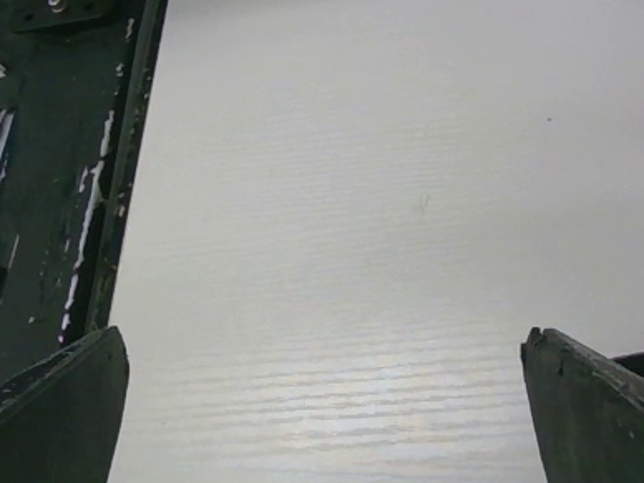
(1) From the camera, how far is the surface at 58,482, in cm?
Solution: 11.2 centimetres.
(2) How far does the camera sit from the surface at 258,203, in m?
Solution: 0.338 metres.
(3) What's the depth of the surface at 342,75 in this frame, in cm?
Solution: 36.4 centimetres.
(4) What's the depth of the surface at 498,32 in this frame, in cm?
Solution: 35.3 centimetres.
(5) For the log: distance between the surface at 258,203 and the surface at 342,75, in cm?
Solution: 8.1 centimetres.
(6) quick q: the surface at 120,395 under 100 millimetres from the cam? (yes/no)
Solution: No.
